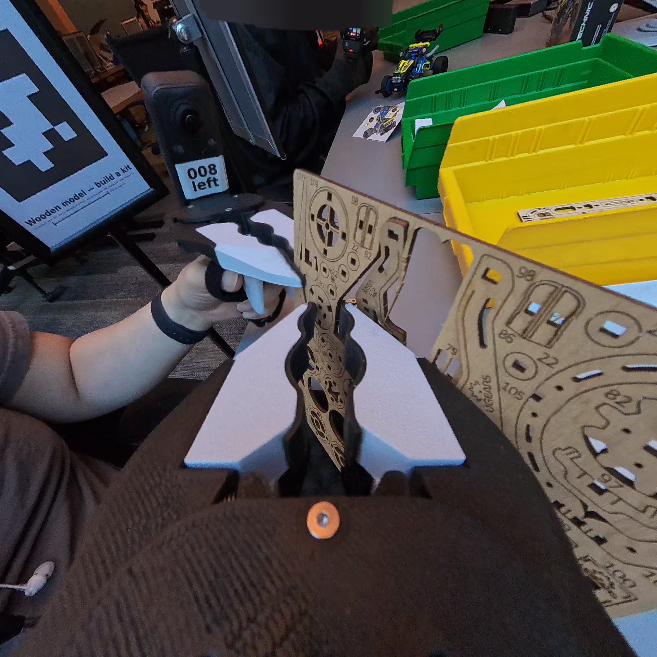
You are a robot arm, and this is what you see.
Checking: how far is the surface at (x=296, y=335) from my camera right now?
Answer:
Its depth is about 10.7 centimeters.
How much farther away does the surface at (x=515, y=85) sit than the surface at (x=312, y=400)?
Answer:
Looks like 25.6 centimeters.
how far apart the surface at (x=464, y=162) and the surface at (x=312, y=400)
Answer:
About 34.6 centimeters, straight-line.
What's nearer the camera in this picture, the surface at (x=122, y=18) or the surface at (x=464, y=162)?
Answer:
Pretty sure it's the surface at (x=464, y=162).
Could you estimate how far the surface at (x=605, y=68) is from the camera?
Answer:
That's 39.8 centimeters.
